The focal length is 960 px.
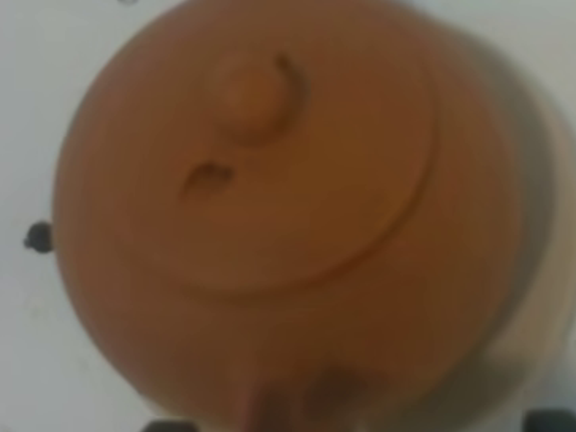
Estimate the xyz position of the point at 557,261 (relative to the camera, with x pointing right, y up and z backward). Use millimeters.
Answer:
(58, -10, -206)

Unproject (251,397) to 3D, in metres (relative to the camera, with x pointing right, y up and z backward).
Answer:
(-0.006, -0.030, -0.159)

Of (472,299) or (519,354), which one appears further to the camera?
(519,354)

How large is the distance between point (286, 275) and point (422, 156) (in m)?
0.030

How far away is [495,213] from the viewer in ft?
0.554

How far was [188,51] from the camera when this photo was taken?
0.171 m

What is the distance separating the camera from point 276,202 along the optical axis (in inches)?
6.08

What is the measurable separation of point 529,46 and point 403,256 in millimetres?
94

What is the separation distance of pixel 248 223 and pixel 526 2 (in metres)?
0.114

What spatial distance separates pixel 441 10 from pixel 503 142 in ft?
0.230

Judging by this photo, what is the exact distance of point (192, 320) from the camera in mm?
160

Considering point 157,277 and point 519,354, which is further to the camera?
point 519,354

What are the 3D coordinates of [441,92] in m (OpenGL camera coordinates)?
(0.026, 0.021, -0.165)

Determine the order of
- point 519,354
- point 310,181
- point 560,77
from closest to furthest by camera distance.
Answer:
point 310,181
point 519,354
point 560,77

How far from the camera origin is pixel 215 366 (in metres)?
0.161

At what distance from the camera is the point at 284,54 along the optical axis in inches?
6.38

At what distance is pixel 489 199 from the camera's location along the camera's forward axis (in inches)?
6.57

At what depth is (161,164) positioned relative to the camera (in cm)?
16.4

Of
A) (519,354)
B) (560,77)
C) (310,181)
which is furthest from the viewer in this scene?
(560,77)

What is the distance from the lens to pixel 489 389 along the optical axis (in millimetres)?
201

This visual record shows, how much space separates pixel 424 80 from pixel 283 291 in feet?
0.144

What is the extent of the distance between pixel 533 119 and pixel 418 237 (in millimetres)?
75
